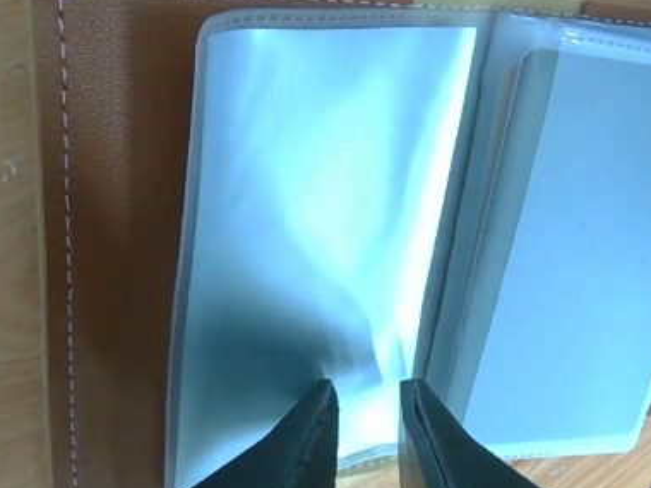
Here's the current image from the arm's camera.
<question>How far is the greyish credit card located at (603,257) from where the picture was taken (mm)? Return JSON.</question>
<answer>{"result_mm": 152}</answer>
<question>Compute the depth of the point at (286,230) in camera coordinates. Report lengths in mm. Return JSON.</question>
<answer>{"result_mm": 125}</answer>
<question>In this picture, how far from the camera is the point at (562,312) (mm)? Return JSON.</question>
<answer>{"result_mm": 154}</answer>
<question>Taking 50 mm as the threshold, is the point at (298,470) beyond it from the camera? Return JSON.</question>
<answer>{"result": true}</answer>
